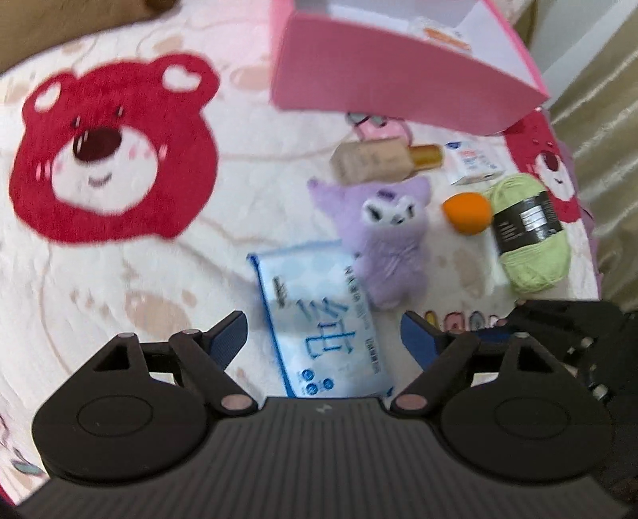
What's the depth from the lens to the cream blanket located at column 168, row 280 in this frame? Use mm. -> 192 mm.
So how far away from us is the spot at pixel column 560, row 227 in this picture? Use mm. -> 226 mm.
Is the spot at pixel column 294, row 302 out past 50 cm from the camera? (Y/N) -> N.
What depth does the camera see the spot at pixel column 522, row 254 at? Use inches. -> 9.5 in.
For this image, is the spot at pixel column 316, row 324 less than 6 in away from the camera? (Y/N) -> N.
